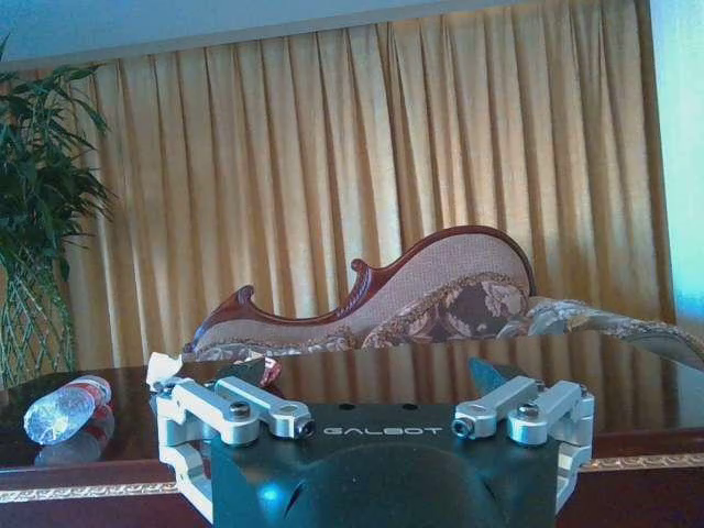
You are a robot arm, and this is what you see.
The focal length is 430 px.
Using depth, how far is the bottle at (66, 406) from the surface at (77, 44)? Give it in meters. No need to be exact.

2.6 m

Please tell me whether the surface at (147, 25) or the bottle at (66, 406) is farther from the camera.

the surface at (147, 25)

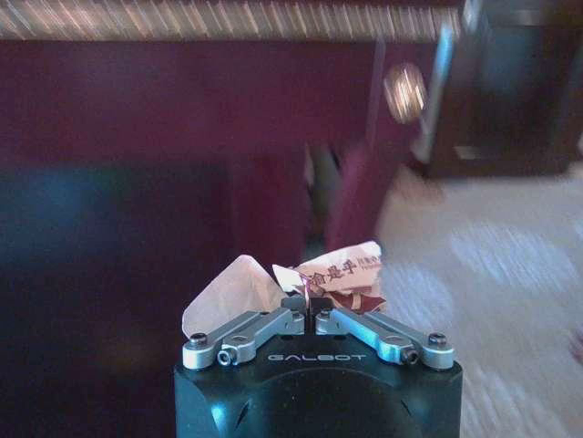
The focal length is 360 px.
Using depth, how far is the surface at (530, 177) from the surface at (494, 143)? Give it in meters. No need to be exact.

0.3 m

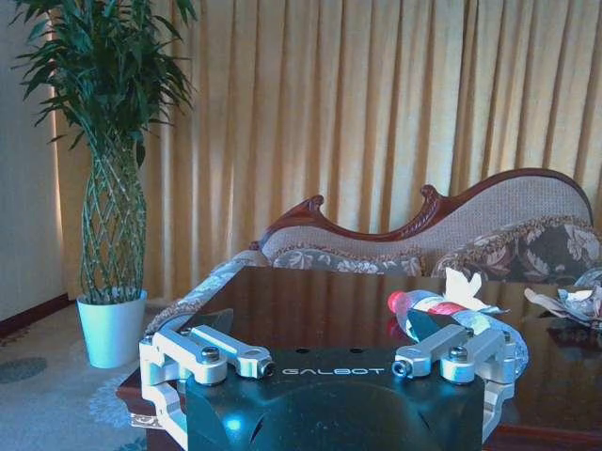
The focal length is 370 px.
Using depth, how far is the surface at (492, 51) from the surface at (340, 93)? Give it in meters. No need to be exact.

1.0 m

